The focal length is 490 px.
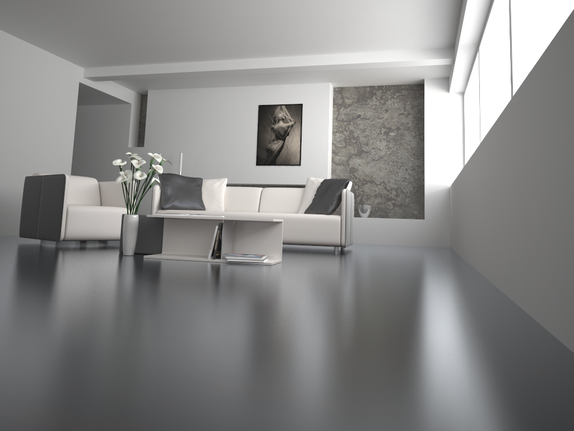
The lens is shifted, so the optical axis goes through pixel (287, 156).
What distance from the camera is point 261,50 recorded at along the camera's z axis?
6458 millimetres

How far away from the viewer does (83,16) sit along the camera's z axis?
555cm

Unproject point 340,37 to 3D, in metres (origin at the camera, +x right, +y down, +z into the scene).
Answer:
(0.64, -1.42, 5.91)

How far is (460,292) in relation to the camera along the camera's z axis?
7.66ft

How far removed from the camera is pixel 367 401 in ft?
2.85

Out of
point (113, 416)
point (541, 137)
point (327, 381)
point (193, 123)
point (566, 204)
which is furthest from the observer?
point (193, 123)

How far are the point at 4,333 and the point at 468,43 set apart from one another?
5.14 metres

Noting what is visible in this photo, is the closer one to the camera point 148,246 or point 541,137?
point 541,137

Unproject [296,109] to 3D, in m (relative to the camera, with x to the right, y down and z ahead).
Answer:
(0.15, -0.76, 7.94)

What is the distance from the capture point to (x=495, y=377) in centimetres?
104

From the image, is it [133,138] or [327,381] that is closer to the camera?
[327,381]

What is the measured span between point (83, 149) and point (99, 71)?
2048 mm

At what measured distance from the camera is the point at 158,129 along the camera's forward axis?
28.1ft

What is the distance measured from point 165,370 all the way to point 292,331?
1.57ft

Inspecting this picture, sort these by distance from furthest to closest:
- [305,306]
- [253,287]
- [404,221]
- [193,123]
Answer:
[193,123], [404,221], [253,287], [305,306]

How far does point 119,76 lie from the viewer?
24.3 ft

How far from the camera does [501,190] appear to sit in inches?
95.1

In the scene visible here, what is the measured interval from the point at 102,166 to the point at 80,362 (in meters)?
8.23

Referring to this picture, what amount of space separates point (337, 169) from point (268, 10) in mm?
3374

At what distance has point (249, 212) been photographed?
17.7ft

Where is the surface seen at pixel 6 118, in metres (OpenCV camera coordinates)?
(-3.49, -0.47, 6.14)

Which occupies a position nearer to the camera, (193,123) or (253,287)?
(253,287)

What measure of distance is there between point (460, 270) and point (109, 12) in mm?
4402
